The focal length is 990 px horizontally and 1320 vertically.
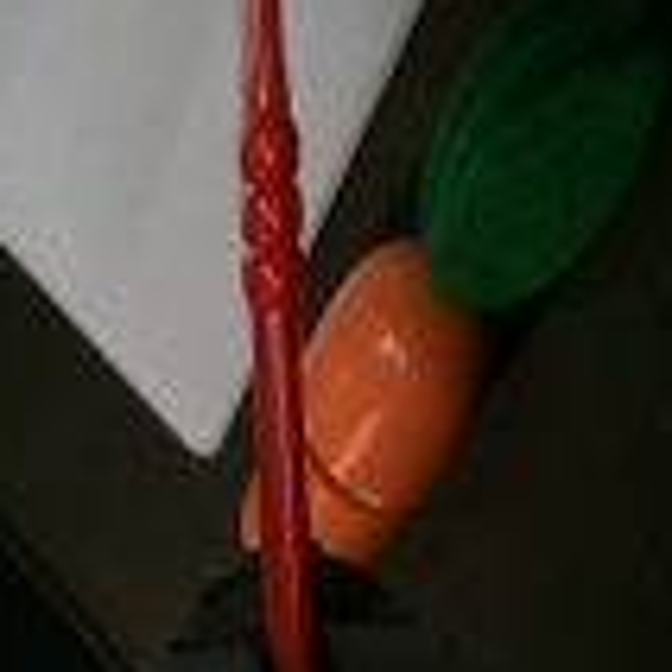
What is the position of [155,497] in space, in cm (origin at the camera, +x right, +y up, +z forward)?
(-5.7, -3.8, 30.6)

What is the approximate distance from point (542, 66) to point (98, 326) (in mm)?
157

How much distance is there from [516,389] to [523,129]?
6.4 cm

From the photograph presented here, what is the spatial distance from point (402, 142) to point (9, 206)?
0.130m

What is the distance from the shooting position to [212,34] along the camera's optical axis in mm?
234

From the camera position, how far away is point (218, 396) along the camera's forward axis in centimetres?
27.5

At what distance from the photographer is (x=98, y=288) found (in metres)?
0.284

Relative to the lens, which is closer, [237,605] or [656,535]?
[237,605]

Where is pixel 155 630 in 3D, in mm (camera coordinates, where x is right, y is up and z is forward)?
(-63, -76, 334)

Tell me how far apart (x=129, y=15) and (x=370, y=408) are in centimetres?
9.5

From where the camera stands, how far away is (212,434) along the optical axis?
28.2 cm

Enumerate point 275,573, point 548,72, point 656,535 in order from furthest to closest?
point 656,535
point 548,72
point 275,573

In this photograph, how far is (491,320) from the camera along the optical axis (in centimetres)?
22.6

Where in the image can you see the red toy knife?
(256,123)

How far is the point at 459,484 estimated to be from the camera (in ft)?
0.811

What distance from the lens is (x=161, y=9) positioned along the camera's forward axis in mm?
238

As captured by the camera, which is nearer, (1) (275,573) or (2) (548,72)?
(1) (275,573)

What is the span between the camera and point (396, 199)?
0.747 ft
